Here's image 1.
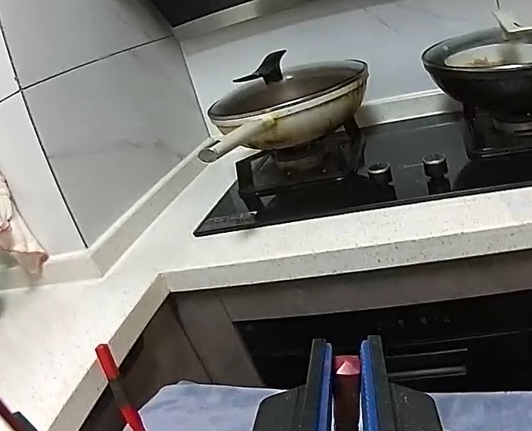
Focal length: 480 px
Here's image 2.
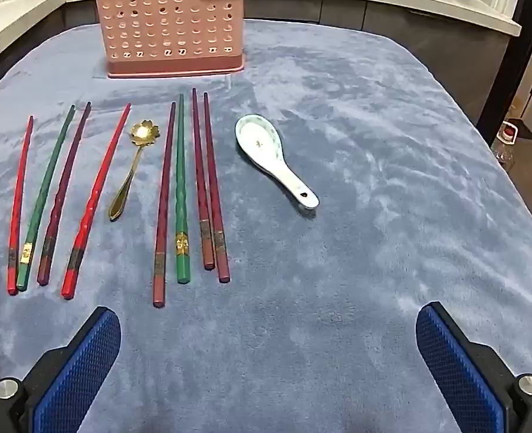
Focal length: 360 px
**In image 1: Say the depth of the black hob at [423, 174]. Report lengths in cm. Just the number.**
76.8

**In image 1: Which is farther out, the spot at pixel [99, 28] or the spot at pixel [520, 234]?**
spot at pixel [99, 28]

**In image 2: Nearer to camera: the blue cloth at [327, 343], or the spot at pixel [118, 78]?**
blue cloth at [327, 343]

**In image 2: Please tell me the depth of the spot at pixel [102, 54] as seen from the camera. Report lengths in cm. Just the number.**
48.9

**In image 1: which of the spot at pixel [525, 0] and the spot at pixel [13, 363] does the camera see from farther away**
spot at pixel [525, 0]

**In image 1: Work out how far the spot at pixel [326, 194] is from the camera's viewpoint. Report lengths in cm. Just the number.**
81.2

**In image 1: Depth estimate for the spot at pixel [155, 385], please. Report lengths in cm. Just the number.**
70.1

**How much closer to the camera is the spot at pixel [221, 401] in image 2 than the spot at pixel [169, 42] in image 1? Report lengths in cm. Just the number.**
96.0

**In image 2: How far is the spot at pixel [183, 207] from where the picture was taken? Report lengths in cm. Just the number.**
27.6

